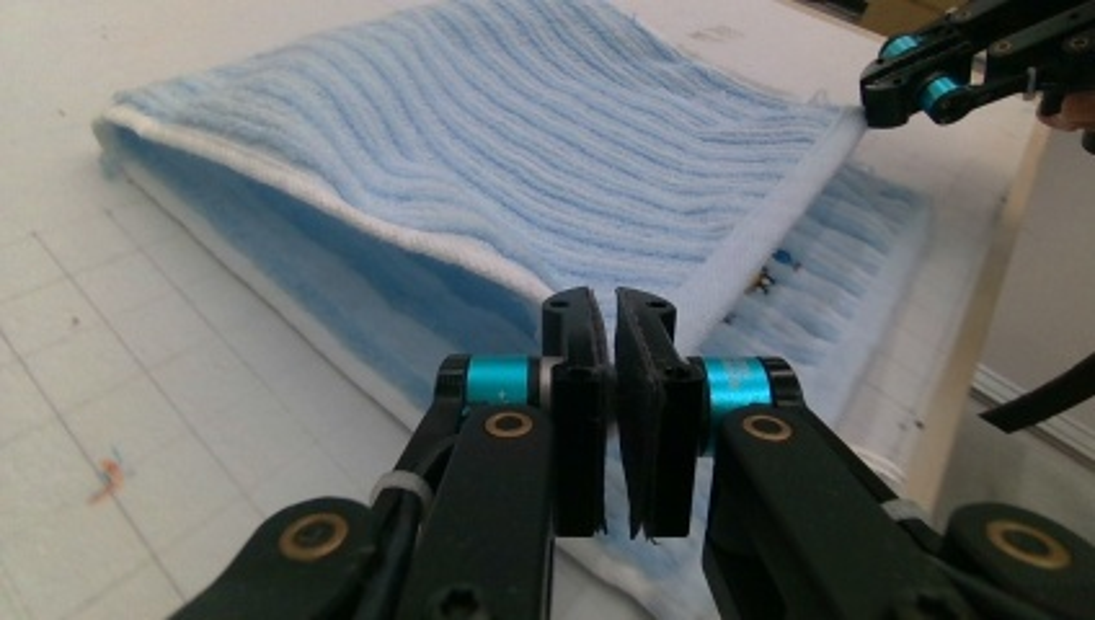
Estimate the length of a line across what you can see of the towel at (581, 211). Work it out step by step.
Physical span ≈ 32.9 cm
Edge pixels: (177, 216), (924, 207)
Apparent span = sqrt((924 - 177)^2 + (216 - 207)^2) = 747 px
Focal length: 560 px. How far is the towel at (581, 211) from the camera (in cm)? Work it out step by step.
Depth = focal length * physical span / apparent span = 560 * 32.9 / 747 = 24.7 cm
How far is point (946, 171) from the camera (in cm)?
31.8
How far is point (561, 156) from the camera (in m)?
0.242
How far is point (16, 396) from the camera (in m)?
0.137
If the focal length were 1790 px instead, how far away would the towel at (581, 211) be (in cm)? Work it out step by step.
Depth = focal length * physical span / apparent span = 1790 * 32.9 / 747 = 78.8 cm
